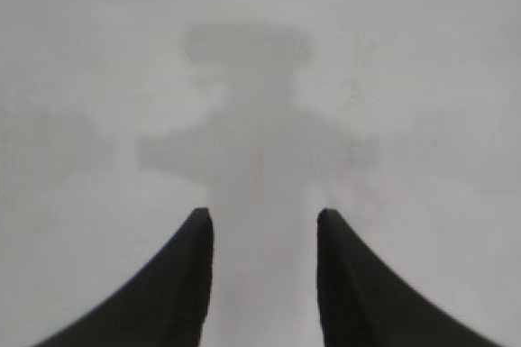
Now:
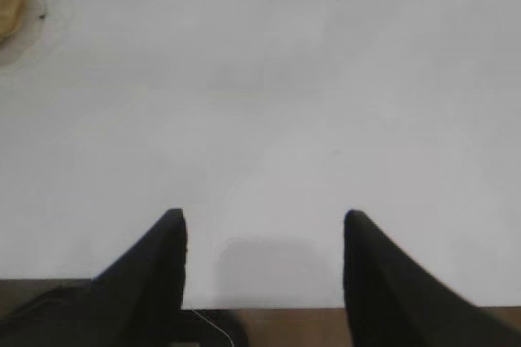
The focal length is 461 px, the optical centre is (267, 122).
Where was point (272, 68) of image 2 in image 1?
[256, 258]
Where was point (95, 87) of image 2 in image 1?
[50, 288]
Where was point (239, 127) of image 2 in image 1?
[219, 330]
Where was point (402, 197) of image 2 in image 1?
out of view
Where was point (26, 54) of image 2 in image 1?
out of view
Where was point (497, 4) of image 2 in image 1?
out of view
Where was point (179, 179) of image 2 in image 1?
out of view
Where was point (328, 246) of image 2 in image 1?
out of view
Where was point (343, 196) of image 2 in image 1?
out of view
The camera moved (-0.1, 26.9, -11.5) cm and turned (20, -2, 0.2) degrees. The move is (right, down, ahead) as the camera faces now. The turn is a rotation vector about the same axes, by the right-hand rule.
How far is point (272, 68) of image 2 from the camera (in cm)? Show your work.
Match in image 1: (256, 258)
Lens distortion: small
Corrected for the turn = (256, 258) rotated by (-20, 2, -0.2) degrees = (273, 462)
Shift in y = 462 - 68 = 394 px
Pixels from centre = 462 - 122 = 340 px
Depth = (focal length * move down - pixels from centre * move ahead) / shift = (461 * 26.9 - 340 * (-11.5)) / 394 = (12400.9 - (-3910)) / 394 = 16310.9 / 394 = 41.4 cm
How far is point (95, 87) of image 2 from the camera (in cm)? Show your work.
Match in image 1: (50, 288)
Lens distortion: small
Corrected for the turn = (50, 288) rotated by (-20, 2, -0.2) degrees = (25, 501)
Shift in y = 501 - 87 = 414 px
Pixels from centre = 501 - 122 = 379 px
Depth = (focal length * move down - pixels from centre * move ahead) / shift = (461 * 26.9 - 379 * (-11.5)) / 414 = (12400.9 - (-4358.5)) / 414 = 16759.4 / 414 = 40.5 cm
